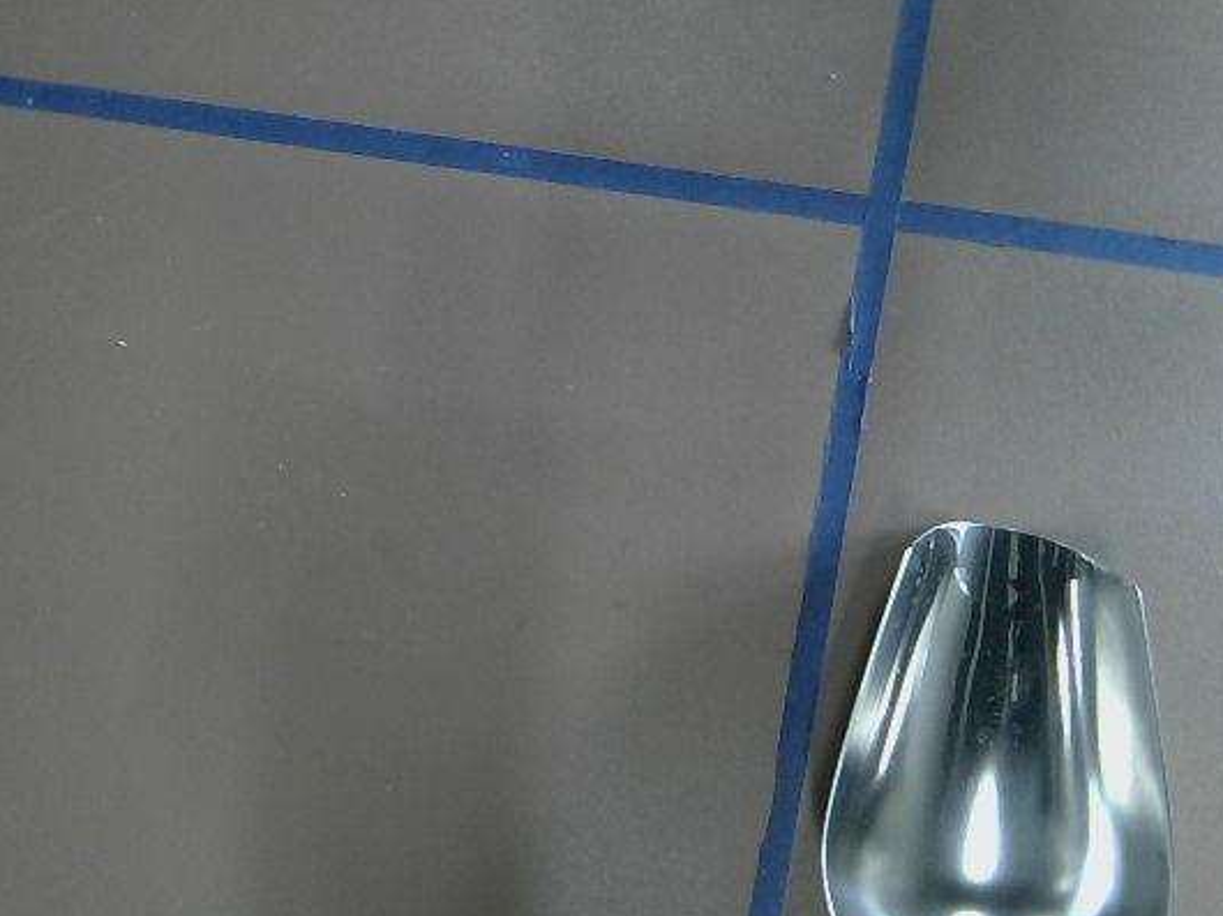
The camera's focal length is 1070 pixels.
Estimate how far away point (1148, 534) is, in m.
0.334
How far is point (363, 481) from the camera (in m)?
0.352
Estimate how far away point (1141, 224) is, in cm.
33.5
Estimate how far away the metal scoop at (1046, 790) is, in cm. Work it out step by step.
Physical span: about 9.7 cm
Edge pixels: (835, 775), (1167, 800)
Span in the image = sqrt((1167 - 835)^2 + (800 - 775)^2) = 333 px
Distance from the camera = focal length * physical span / span in the image = 1070 * 9.7 / 333 = 31.2 cm
